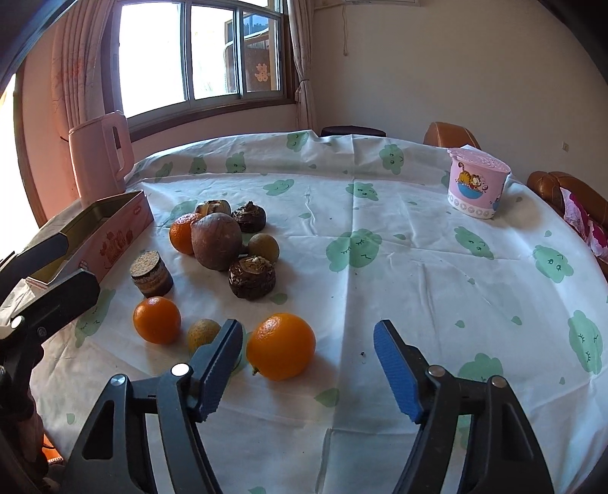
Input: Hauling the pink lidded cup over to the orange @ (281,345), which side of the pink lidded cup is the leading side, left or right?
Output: Left.
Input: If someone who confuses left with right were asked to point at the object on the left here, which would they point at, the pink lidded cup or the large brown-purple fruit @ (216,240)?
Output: The pink lidded cup.
